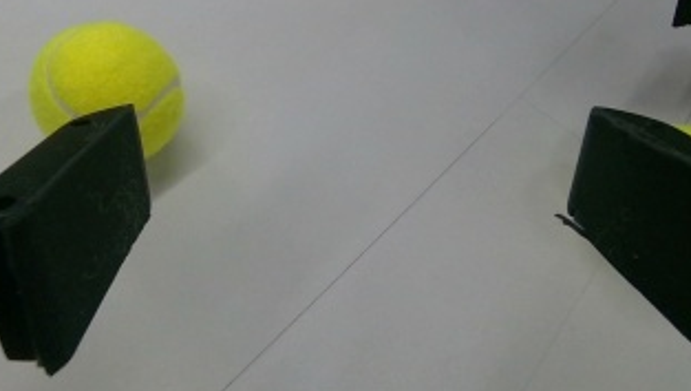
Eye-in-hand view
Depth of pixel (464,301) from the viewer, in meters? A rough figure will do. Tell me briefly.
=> Roughly 0.23m.
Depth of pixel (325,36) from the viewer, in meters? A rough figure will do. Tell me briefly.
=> Roughly 0.31m.
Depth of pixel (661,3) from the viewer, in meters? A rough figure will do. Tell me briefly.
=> Roughly 0.42m.
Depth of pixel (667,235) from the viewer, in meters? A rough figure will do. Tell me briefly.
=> Roughly 0.08m.
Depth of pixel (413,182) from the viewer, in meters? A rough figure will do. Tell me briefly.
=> Roughly 0.26m.
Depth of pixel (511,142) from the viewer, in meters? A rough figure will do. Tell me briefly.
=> Roughly 0.29m.
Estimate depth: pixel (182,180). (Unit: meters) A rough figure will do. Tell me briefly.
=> Close to 0.23m.
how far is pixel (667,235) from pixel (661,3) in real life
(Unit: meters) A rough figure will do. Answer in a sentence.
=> The distance is about 0.45m.
